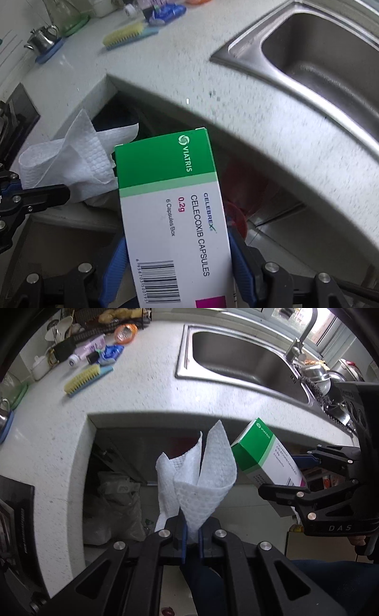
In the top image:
Question: What distance separates pixel (60, 223) from the camera?
Answer: Somewhere near 0.398m.

Question: Would you say the green-and-white medicine box at pixel (173, 218) lies more than 0.2m from where the camera is? Answer yes or no.
Answer: No

Question: How much farther from the camera is pixel (237, 157) than pixel (297, 125)?
Answer: Pixel (237, 157) is farther by 0.052m.

Question: the depth at pixel (180, 70)?
Answer: Depth: 0.244m.

Question: Which of these two is further from the camera: pixel (257, 279), pixel (232, 28)?
Answer: Pixel (232, 28), by depth.

Question: Where along the depth axis is pixel (29, 95), counting from the camera?
Answer: I'd estimate 0.372m.

Question: For the log: distance between the green-and-white medicine box at pixel (173, 218) and pixel (257, 279)?
Answer: Just about 0.053m.

